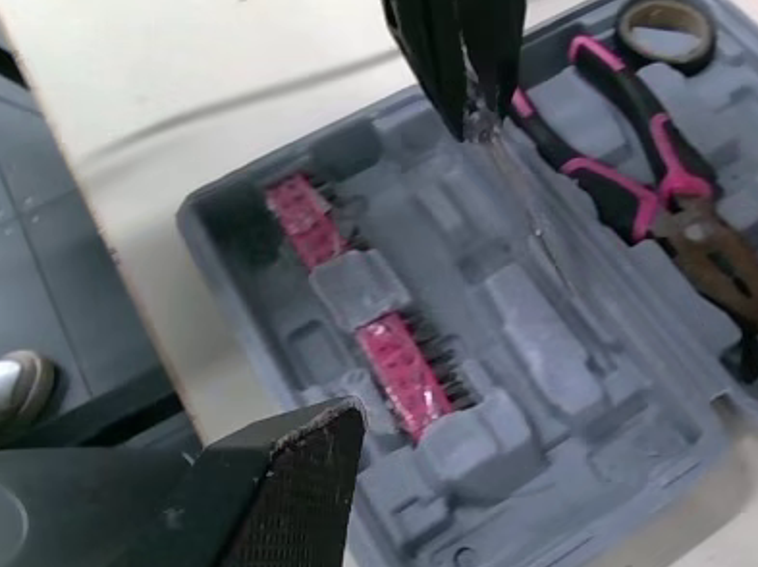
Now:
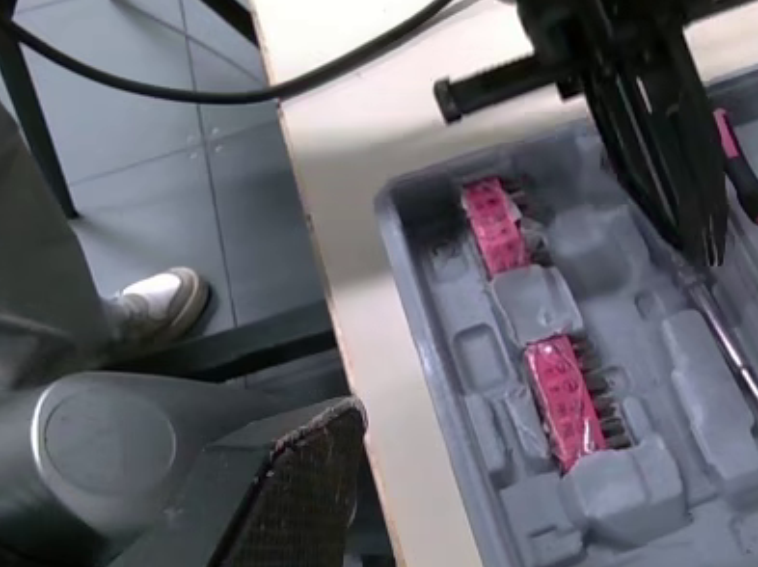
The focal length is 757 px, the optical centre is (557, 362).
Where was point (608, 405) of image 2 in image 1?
[449, 372]
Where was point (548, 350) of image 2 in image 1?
[380, 329]
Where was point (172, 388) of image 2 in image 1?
[6, 461]
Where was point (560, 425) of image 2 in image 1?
[403, 398]
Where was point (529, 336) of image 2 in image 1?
[358, 320]
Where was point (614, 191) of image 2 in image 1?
[420, 168]
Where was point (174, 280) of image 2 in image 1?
[12, 366]
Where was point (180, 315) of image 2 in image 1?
[27, 401]
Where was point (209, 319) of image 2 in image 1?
[61, 399]
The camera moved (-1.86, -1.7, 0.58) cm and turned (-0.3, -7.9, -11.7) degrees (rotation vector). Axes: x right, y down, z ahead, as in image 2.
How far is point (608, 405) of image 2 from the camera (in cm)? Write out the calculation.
Match in image 1: (449, 372)
Lens distortion: small
Corrected for the turn = (449, 372) rotated by (0.3, 7.9, 11.7) degrees = (554, 357)
Parallax in x = 554 - 608 = -54 px
Pixels from centre = 554 - 557 = -3 px
Depth = (focal length * move right - pixels from centre * move ahead) / parallax = (757 * (-1.86) - (-3) * 0.58) / (-54) = (-1408.02 - (-1.74)) / (-54) = -1406.28 / (-54) = 26.0 cm
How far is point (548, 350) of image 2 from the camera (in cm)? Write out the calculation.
Match in image 1: (380, 329)
Lens distortion: small
Corrected for the turn = (380, 329) rotated by (0.3, 7.9, 11.7) degrees = (497, 302)
Parallax in x = 497 - 548 = -51 px
Pixels from centre = 497 - 557 = -60 px
Depth = (focal length * move right - pixels from centre * move ahead) / parallax = (757 * (-1.86) - (-60) * 0.58) / (-51) = (-1408.02 - (-34.8)) / (-51) = -1373.22 / (-51) = 26.9 cm
